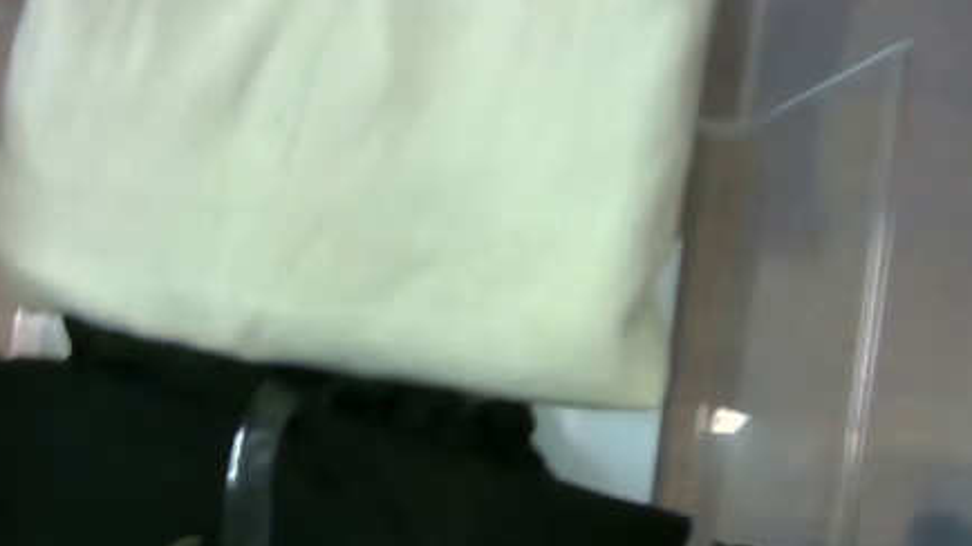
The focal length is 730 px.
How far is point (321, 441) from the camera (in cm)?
19.0
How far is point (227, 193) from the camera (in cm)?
19.1
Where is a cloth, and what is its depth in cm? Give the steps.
Position in the image: (346, 135)
Endpoints: (9, 74), (686, 162)
Size in pixels = √((686 - 9)² + (162 - 74)²) = 683 px
Real size ≈ 17.3 cm
Depth = focal length · real size / size in pixels = 730 · 17.3 / 683 = 18.5 cm
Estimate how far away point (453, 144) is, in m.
0.18
